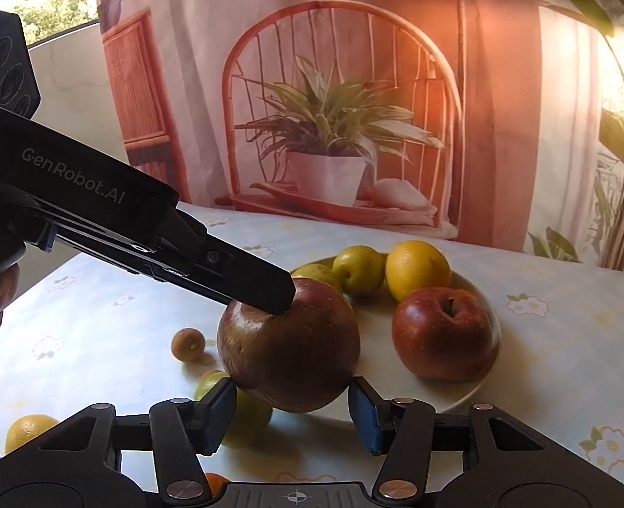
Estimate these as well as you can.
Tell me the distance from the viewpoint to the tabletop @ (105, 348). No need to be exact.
It's 29 centimetres away.

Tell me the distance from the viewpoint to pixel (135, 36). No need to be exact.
It's 58 centimetres away.

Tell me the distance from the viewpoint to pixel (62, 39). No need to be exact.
It's 69 centimetres away.

